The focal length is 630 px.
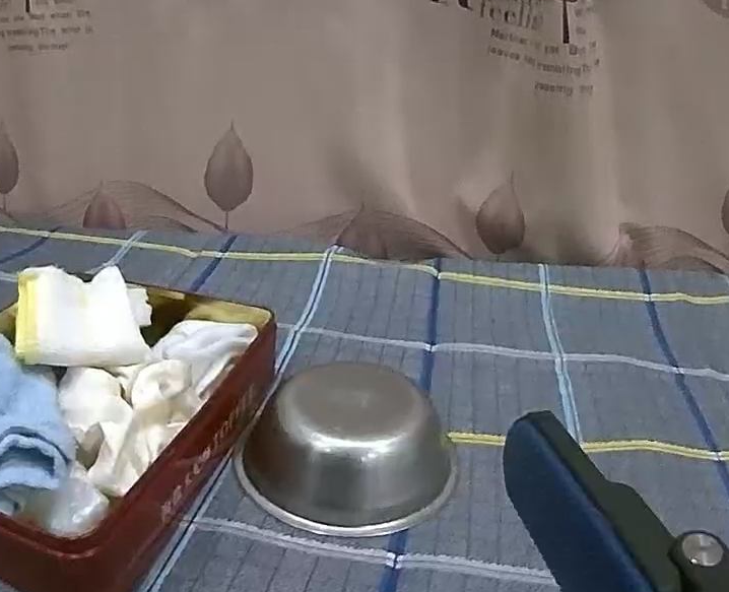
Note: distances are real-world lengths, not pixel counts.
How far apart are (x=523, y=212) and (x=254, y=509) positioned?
0.397 meters

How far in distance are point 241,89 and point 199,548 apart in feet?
1.471

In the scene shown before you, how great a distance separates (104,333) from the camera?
319 mm

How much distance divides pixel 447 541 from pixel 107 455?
0.567 ft

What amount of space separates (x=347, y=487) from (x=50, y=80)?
55.3 centimetres

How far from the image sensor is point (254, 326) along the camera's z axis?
1.381ft

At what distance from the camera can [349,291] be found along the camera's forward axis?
21.71 inches

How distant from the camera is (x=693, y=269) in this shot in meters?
0.599

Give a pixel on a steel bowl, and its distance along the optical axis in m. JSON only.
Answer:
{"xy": [348, 445], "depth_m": 0.311}

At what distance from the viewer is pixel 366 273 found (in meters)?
0.574

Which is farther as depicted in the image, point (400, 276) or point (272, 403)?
point (400, 276)

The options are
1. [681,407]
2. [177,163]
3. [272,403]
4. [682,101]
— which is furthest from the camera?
[177,163]

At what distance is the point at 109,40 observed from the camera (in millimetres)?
571

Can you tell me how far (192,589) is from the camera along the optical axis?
0.839ft

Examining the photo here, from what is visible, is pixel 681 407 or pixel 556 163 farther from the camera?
pixel 556 163

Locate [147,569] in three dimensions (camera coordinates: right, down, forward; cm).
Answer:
(-9.5, 13.0, 26.1)

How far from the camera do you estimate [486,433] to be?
39.0 cm

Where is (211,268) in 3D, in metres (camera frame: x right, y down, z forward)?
(-0.144, -0.025, 0.579)
